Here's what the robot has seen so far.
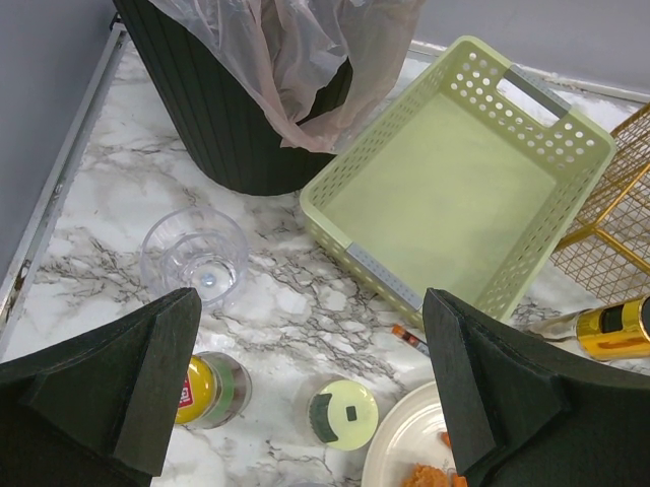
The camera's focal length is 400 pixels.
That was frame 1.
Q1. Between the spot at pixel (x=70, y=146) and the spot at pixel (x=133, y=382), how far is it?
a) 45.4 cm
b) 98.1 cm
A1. a

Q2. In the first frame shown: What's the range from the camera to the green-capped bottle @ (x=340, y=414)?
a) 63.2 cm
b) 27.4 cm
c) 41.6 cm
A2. b

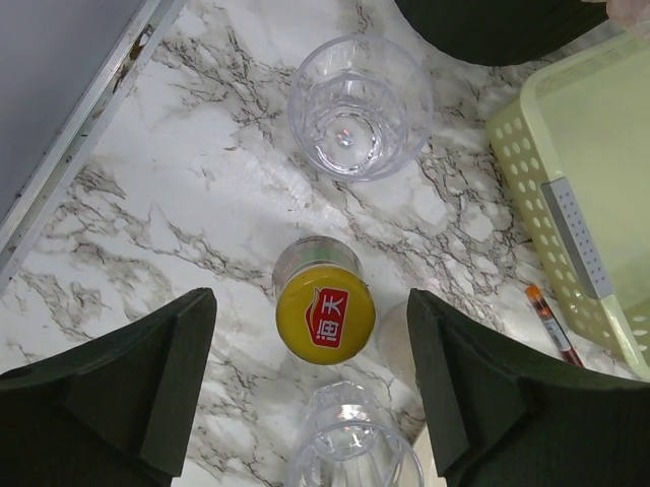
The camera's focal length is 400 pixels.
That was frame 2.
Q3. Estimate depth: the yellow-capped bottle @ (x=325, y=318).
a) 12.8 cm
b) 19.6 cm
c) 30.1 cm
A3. a

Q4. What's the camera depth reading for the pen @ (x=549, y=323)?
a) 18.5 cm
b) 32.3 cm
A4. b

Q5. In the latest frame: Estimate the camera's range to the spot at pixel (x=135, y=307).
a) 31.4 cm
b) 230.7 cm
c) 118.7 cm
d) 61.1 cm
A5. a

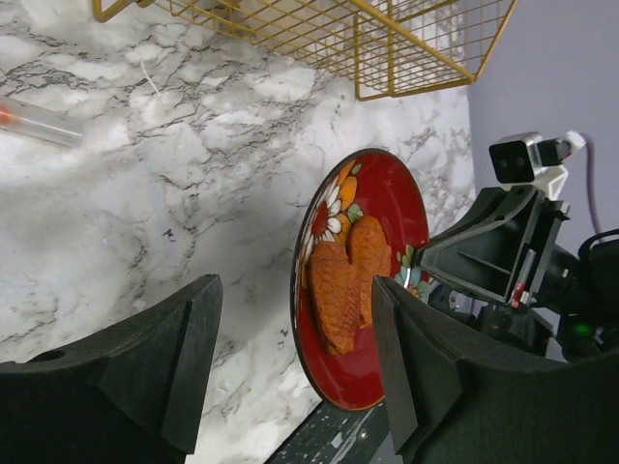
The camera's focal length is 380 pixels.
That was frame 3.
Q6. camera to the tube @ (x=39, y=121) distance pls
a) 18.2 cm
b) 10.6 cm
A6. a

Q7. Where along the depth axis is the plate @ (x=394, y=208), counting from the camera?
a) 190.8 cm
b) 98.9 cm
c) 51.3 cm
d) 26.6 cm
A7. d

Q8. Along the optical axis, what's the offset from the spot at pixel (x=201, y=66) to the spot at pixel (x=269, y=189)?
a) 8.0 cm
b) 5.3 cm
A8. b

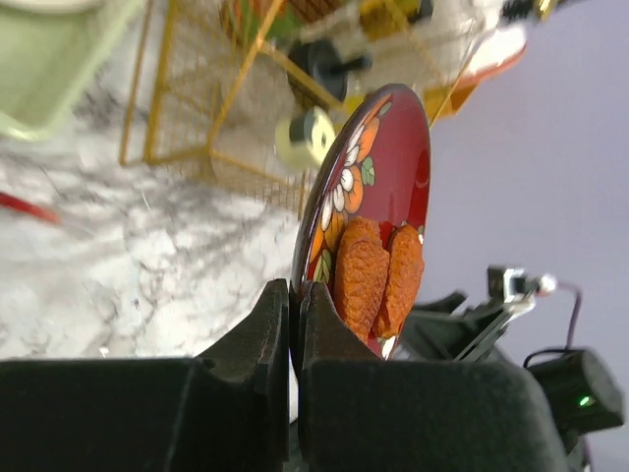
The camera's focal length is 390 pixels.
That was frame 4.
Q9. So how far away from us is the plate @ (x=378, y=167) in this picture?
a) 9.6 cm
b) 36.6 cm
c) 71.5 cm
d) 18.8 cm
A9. d

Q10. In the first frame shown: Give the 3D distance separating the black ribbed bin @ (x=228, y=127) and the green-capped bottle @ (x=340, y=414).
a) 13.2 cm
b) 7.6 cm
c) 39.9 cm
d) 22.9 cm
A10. d

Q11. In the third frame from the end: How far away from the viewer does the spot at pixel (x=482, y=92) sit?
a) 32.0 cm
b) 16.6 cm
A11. a

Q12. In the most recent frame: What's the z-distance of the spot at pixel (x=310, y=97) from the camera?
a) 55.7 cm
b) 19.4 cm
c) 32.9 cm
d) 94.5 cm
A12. c

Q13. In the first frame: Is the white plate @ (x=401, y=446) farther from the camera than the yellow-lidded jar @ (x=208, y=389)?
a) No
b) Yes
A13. b

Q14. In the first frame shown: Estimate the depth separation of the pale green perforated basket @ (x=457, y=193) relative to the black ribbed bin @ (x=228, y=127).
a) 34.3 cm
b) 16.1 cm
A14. b

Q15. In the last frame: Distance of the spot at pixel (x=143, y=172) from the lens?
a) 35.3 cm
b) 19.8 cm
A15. a

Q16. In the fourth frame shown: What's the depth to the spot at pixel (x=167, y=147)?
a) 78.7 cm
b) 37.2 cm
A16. b

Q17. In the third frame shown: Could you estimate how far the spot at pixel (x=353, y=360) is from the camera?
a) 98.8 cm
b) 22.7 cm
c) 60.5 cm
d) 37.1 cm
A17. b

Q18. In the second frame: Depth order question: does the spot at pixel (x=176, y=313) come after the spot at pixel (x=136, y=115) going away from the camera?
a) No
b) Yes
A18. a

